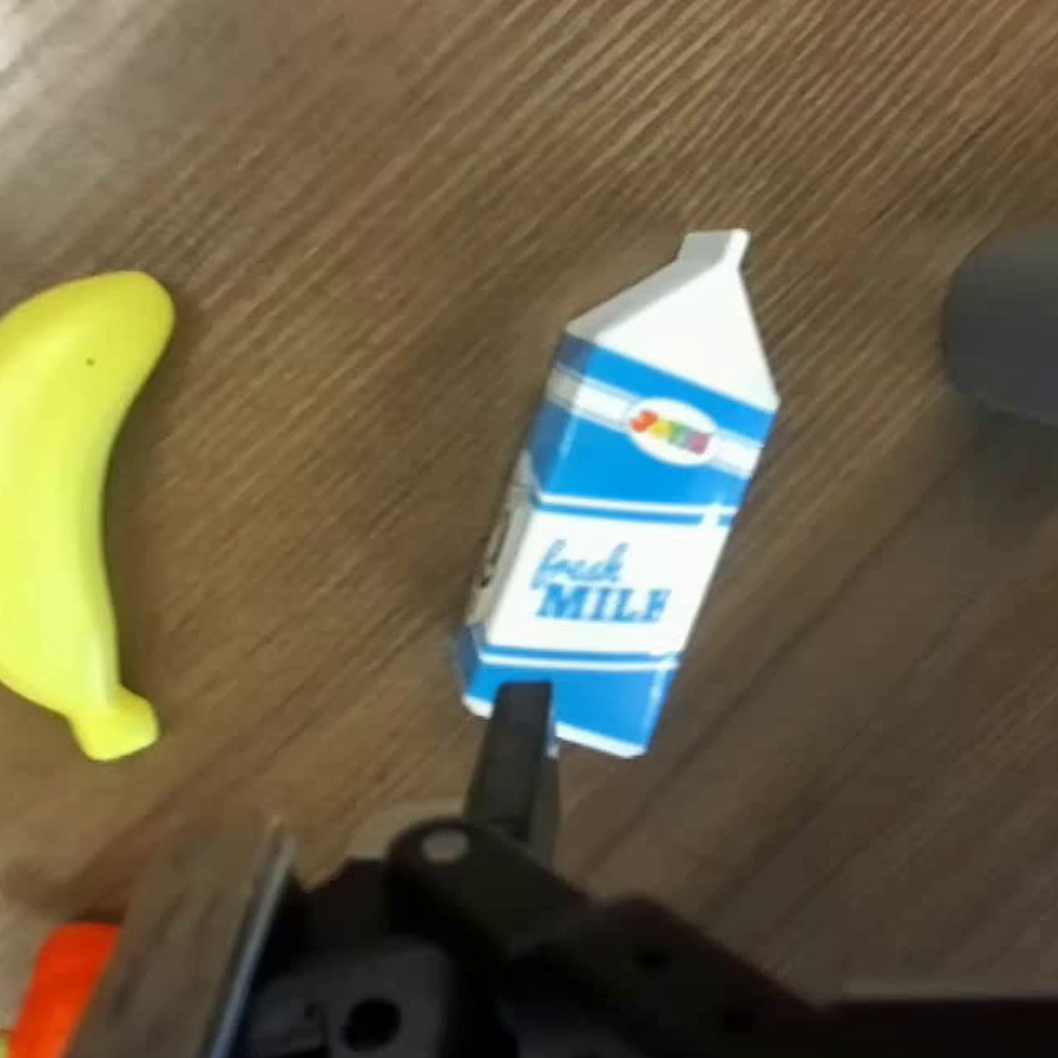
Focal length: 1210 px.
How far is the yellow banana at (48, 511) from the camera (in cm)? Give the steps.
True span ≈ 8.1 cm
Endpoints: (41, 706), (57, 286)
Span in the image = √((57 − 41)² + (706 − 286)²) = 420 px
Distance = focal length × true span ÷ span in the image = 1210 × 8.1 ÷ 420 = 23.3 cm
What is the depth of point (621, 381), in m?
0.224
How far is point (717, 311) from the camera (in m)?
0.229
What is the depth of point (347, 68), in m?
0.242
